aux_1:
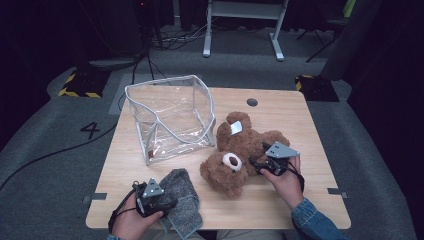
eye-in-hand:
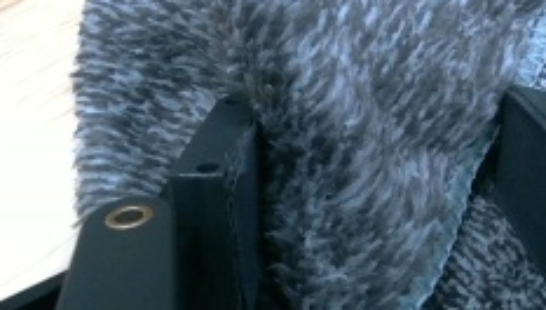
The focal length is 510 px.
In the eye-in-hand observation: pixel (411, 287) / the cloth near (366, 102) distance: 34 millimetres
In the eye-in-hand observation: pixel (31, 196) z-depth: 117 millimetres
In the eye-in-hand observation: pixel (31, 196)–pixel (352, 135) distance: 71 millimetres
